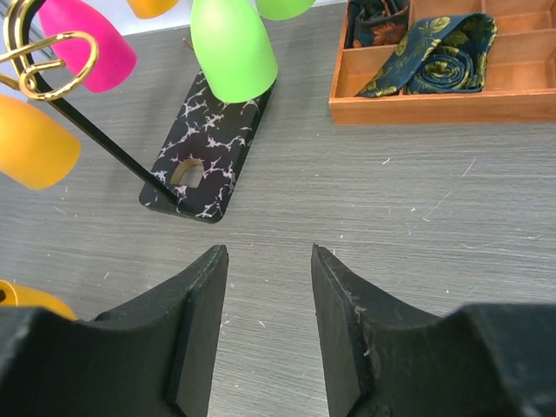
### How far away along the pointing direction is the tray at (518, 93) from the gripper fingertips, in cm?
24.4 cm

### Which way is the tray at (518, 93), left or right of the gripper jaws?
right

